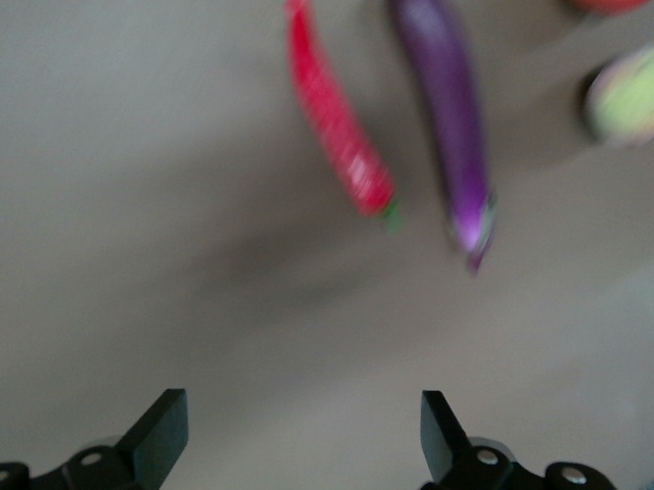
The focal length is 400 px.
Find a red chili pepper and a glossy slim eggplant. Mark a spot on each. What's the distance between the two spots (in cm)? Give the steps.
Red chili pepper: pixel (362, 173), depth ≈ 29.9 cm
Glossy slim eggplant: pixel (430, 33), depth ≈ 26.6 cm
Offset in the image plane ≈ 9.9 cm
Depth offset = 29.9 - 26.6 = 3.3 cm
Distance = √(offset in the image plane² + depth offset²) = √(9.9² + 3.3²) = 10.4 cm
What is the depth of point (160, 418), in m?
0.127
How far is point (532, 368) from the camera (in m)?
0.467
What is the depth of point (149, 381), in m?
0.330
